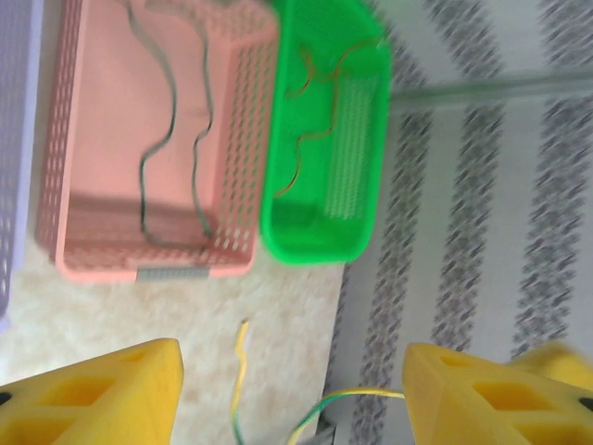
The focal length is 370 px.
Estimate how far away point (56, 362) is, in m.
0.35
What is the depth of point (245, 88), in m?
0.45
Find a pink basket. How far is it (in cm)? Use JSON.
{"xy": [112, 108], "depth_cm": 36.2}
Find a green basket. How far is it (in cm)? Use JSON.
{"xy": [321, 175], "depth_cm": 63.9}
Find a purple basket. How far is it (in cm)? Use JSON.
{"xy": [21, 16], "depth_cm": 25.1}
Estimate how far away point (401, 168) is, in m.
0.79
